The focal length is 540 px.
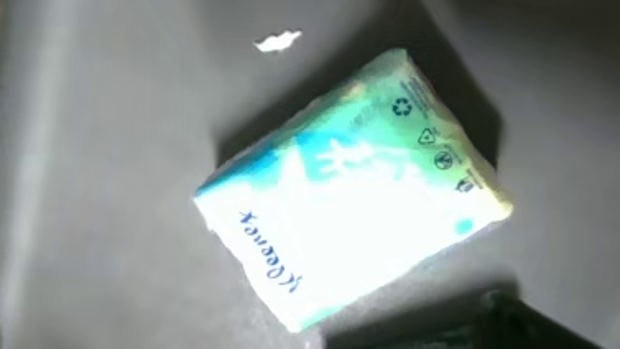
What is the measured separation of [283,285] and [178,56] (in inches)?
3.20

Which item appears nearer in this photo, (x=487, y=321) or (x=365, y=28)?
(x=487, y=321)

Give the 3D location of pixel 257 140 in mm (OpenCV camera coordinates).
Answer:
(-18, -11, 177)

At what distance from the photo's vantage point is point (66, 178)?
19.1 centimetres

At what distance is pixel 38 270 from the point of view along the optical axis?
204mm

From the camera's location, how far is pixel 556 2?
155 millimetres

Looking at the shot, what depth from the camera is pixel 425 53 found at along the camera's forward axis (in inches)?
6.42

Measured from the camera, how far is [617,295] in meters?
0.174

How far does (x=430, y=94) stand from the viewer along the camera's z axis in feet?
0.468

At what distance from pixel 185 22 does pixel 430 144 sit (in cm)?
8.7

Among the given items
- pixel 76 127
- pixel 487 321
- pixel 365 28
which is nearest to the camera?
pixel 487 321

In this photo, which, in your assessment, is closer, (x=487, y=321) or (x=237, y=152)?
(x=487, y=321)

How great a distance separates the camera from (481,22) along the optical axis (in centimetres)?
15.9

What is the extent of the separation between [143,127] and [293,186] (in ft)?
0.214

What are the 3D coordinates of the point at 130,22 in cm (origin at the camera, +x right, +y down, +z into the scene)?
(-6.1, -5.1, 17.1)

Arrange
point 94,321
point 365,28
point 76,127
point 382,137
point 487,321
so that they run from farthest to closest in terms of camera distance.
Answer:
point 94,321 → point 76,127 → point 365,28 → point 382,137 → point 487,321

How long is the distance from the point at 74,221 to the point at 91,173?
22mm

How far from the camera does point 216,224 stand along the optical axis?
158 millimetres

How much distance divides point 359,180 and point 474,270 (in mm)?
58

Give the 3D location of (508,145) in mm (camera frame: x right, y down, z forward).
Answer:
(58, -9, 167)

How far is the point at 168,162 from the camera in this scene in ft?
0.603

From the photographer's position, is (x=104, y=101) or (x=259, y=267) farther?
(x=104, y=101)

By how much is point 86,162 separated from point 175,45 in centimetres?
5.6
